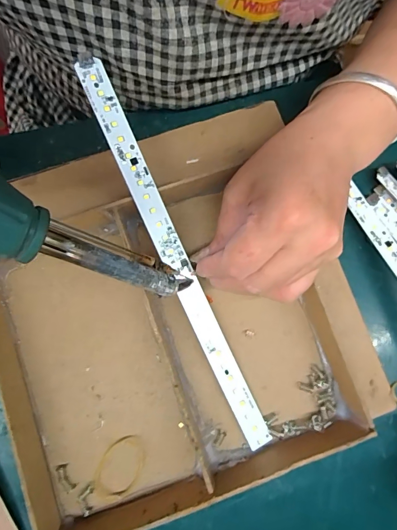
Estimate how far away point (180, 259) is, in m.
0.235
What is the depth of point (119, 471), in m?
0.245
